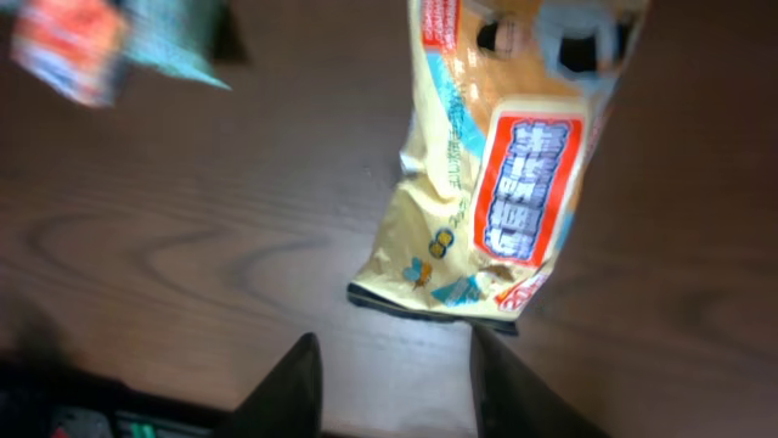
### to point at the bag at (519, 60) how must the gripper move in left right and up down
right 5.9 centimeters and up 6.2 centimeters

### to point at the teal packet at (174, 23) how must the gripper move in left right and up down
left 12.2 centimeters and up 7.9 centimeters

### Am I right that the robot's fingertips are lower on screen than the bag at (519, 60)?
yes

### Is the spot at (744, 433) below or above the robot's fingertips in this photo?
below

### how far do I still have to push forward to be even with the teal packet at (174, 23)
17.6 centimeters

